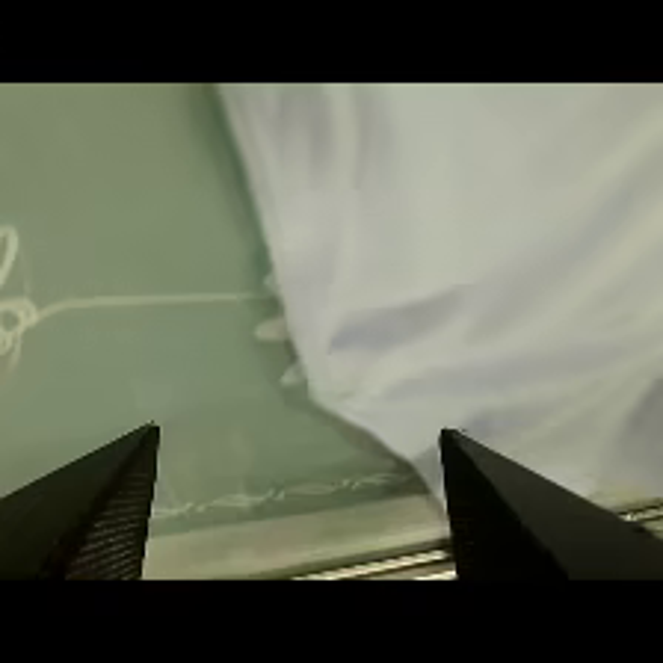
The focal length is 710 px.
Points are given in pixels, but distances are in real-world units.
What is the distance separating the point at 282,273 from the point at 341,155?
43 millimetres

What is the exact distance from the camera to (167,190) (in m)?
0.197

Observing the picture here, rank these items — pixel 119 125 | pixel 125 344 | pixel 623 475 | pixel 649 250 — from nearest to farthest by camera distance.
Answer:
pixel 119 125 → pixel 125 344 → pixel 649 250 → pixel 623 475

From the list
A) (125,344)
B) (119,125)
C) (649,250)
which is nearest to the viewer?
(119,125)

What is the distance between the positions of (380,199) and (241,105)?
56 millimetres

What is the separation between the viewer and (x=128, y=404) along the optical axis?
0.816 feet

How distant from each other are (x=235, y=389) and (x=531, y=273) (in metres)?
0.119

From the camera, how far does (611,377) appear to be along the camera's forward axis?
339 millimetres

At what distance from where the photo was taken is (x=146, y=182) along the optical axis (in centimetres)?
19.3

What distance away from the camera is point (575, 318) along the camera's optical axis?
29.6 cm

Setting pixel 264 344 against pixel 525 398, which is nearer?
pixel 264 344

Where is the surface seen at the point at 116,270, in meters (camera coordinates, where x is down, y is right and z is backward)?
(-0.021, -0.057, -0.209)

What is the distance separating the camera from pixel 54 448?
0.829 feet

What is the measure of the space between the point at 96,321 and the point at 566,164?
0.528ft

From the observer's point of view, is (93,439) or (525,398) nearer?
(93,439)

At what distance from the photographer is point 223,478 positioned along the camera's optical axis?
0.297 m

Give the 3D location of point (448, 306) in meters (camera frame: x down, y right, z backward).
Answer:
(-0.014, 0.052, -0.264)

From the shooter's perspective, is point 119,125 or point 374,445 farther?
point 374,445

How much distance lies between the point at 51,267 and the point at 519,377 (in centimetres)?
20.3

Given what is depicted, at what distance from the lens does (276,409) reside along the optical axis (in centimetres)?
27.7

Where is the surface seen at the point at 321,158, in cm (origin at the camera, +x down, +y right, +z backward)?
(-5.3, 0.3, -20.3)

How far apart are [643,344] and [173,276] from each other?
22.6cm

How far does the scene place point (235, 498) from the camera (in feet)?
1.019
